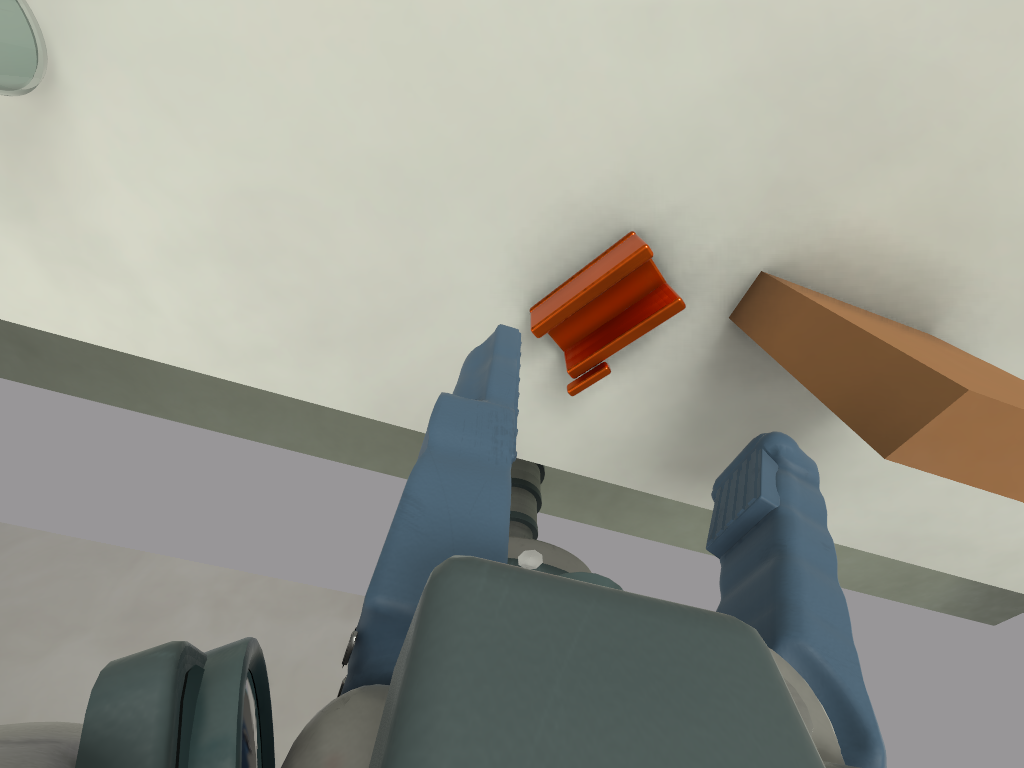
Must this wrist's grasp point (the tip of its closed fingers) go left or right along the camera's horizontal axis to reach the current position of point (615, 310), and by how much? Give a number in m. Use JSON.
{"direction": "right", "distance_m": 0.062}

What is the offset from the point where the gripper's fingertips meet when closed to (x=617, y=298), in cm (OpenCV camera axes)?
(6.2, -4.2, 6.8)

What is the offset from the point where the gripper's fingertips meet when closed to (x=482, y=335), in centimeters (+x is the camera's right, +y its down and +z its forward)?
(-1.9, -2.4, 9.0)

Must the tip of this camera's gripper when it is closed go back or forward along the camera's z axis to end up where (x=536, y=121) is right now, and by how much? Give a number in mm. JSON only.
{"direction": "forward", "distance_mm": 28}

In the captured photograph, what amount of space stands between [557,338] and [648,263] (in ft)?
0.217

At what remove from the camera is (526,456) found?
0.976 feet

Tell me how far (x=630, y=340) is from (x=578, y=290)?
40mm

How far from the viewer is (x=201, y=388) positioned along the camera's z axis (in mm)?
1428

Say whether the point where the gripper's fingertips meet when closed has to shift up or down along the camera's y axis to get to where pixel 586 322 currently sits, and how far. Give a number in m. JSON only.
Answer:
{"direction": "up", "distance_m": 0.030}

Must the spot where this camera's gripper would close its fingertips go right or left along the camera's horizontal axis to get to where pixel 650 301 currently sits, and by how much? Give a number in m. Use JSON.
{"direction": "right", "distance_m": 0.077}

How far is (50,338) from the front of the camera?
4.376 feet

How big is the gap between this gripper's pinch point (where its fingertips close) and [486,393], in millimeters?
50

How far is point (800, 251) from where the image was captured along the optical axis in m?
0.206

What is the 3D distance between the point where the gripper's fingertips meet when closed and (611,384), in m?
0.127

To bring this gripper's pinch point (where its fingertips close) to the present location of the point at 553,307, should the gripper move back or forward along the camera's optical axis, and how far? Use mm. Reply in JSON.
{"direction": "forward", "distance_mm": 54}

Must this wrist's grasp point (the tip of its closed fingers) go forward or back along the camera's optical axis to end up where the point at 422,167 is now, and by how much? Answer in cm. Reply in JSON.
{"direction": "forward", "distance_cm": 4.0}

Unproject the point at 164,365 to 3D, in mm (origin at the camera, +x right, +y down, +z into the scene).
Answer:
(-1272, -68, 1377)

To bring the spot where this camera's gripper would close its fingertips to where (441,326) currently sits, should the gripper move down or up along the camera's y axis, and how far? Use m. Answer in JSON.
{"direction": "up", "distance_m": 0.029}

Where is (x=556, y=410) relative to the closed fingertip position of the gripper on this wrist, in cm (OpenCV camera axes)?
(3.3, 2.7, 12.1)

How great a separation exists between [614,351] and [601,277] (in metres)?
0.043
